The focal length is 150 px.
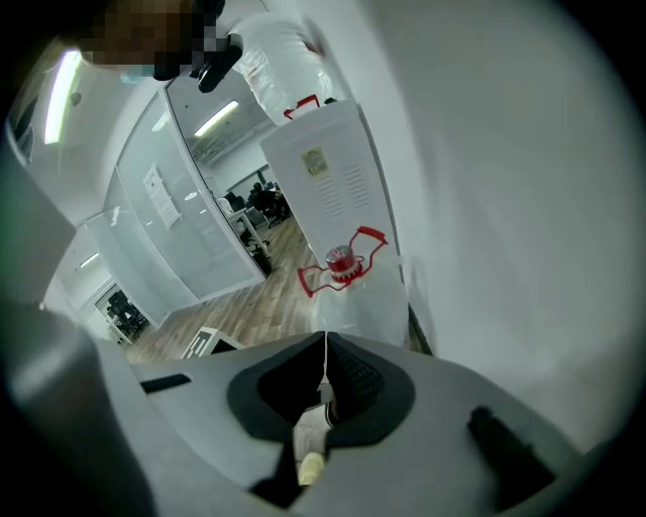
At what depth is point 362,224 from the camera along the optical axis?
455 millimetres

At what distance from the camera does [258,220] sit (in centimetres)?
443.3

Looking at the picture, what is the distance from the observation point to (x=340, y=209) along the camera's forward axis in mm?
433

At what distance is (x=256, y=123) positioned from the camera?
262.7 cm

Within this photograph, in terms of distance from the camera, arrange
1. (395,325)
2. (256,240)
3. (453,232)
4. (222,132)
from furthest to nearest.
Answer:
(222,132)
(256,240)
(395,325)
(453,232)

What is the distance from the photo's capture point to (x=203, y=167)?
121.92 inches

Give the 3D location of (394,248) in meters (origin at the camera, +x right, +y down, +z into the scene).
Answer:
(0.235, -0.038, 0.496)

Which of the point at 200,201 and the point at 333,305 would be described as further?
the point at 200,201

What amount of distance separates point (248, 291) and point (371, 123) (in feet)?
5.529

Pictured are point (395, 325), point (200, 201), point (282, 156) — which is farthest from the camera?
point (200, 201)

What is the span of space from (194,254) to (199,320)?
2.552 ft

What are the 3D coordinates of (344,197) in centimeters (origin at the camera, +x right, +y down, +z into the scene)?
(5.4, -17.8, 41.4)

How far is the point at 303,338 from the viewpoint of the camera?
0.313 ft

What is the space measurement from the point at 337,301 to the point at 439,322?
26.2 centimetres

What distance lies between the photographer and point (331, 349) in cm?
9.5

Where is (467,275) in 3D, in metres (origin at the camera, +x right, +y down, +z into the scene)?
(0.200, 0.021, 0.168)

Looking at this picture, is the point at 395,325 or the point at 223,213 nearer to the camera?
the point at 395,325

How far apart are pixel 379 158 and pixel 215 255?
1.733 m

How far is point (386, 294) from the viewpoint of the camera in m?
0.312

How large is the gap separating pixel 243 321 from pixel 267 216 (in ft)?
11.554

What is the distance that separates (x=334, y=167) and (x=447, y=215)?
0.305 m

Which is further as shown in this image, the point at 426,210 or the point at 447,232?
the point at 426,210

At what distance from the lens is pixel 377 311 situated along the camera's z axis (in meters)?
0.303
